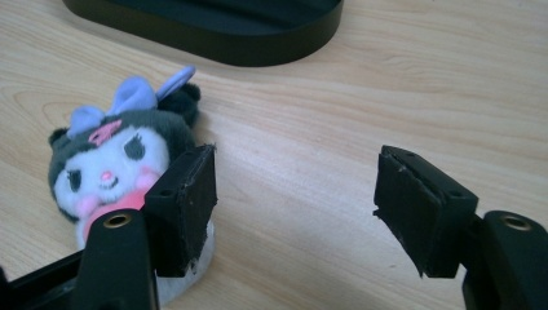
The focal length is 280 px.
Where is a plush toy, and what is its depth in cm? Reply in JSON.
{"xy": [119, 145], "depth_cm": 13.1}
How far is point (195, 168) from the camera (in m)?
0.086
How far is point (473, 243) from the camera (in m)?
0.068
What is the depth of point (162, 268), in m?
0.074
